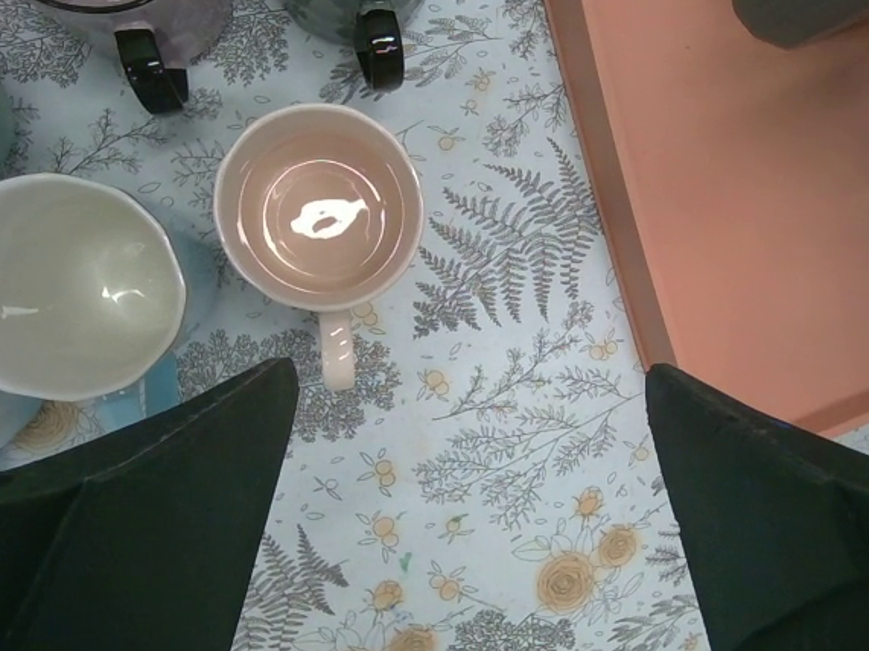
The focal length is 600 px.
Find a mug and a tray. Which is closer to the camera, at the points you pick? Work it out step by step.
Mug: pixel (315, 193), depth ≈ 27.7 cm
Tray: pixel (776, 193), depth ≈ 38.5 cm
Comparison: 27.7 < 38.5
Closer to the camera: mug
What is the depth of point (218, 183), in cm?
24.0
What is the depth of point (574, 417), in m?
0.382
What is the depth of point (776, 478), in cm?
8.5
